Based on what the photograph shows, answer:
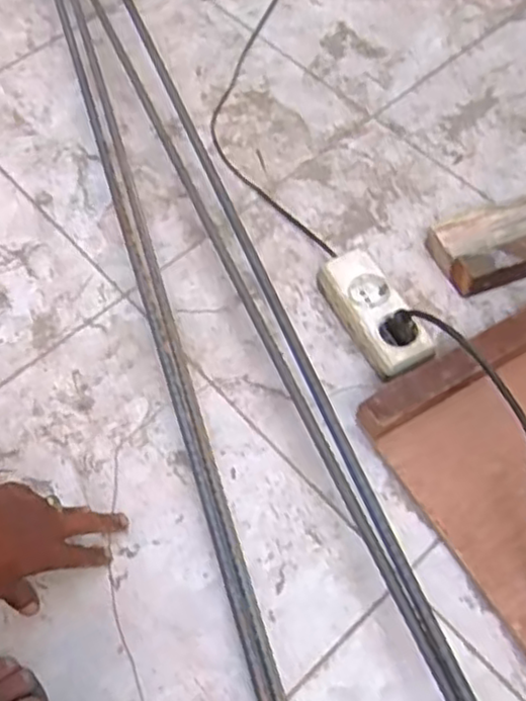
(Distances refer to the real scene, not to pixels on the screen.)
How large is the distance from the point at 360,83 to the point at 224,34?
8.19 inches

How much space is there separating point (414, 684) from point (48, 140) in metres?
0.724

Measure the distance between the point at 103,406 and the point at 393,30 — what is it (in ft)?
2.206

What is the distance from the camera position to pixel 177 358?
68.5 cm

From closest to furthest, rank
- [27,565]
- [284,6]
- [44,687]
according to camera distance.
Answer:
[27,565], [44,687], [284,6]

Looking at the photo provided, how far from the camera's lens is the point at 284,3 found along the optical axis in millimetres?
1008

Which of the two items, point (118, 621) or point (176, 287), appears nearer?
point (118, 621)

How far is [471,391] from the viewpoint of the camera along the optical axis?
708 millimetres

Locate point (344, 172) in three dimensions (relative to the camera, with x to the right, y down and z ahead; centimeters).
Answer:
(9.8, -21.7, 86.1)

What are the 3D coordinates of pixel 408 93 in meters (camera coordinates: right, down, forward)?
(0.187, -0.334, 0.923)

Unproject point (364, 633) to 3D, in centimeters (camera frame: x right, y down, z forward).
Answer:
(8.6, 24.2, 61.4)

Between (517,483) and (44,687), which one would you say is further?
(517,483)

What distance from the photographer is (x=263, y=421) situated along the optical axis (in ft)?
2.305

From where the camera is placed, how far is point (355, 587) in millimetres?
630

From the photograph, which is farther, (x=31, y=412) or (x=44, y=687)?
(x=31, y=412)

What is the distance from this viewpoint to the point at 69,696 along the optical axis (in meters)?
0.580

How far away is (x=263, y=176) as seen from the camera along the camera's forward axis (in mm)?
853

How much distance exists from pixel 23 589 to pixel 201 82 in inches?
26.31

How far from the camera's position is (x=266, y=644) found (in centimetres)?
58.0

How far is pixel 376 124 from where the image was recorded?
898 millimetres

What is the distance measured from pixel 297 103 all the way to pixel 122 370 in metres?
0.439

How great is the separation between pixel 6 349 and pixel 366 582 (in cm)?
42.8

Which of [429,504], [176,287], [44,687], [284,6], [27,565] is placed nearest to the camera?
[27,565]
